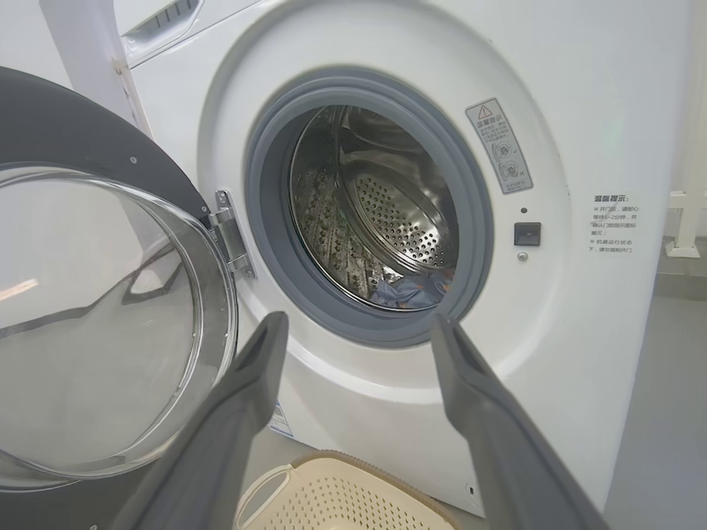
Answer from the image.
Input: In this picture, how far from the camera is point (389, 54)?
(a) 9.1 cm
(b) 4.9 cm
(c) 31.1 cm
(d) 16.8 cm
Output: (c)
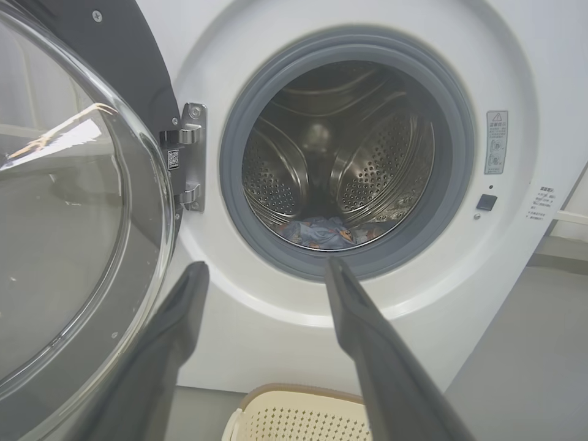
Input: In this picture, how far from the camera is point (260, 37)?
(a) 60.1 cm
(b) 116.8 cm
(c) 30.9 cm
Output: (c)
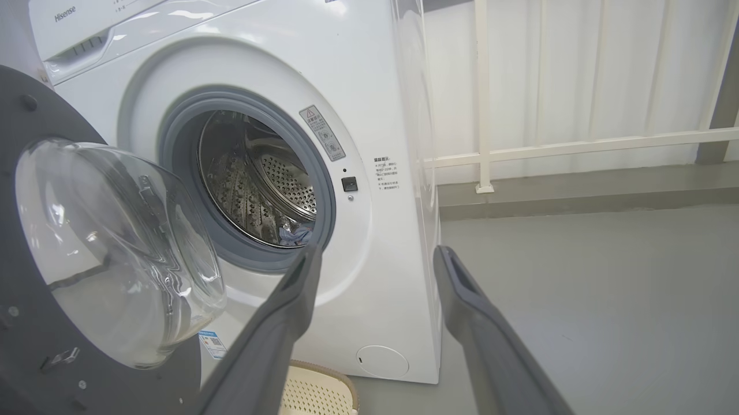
Input: In this picture, how far from the camera is point (669, 263)?
(a) 71.2 cm
(b) 105.2 cm
Output: (a)
